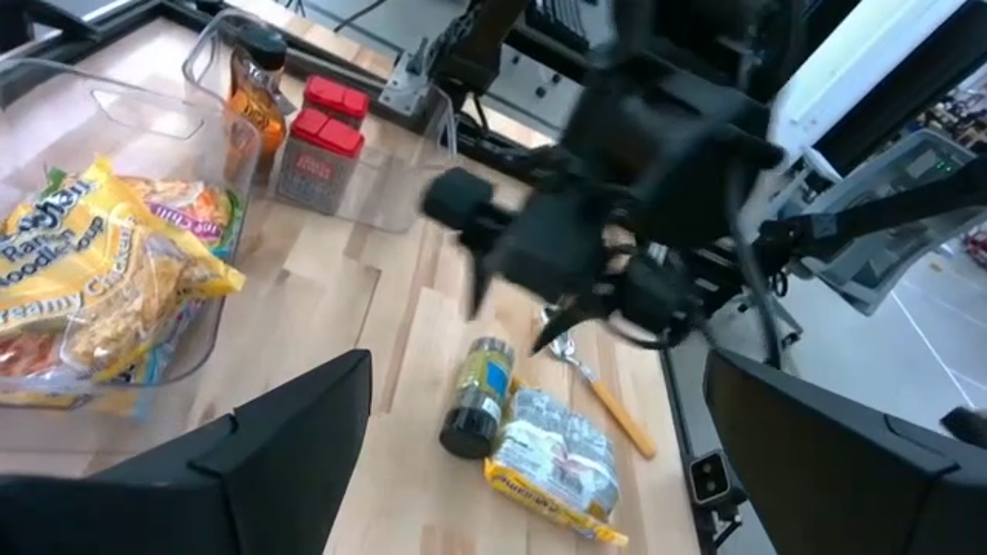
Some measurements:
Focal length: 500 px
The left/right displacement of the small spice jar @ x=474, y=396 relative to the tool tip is 3.1 centimetres left.
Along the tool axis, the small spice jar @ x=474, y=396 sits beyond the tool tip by 26.2 centimetres.
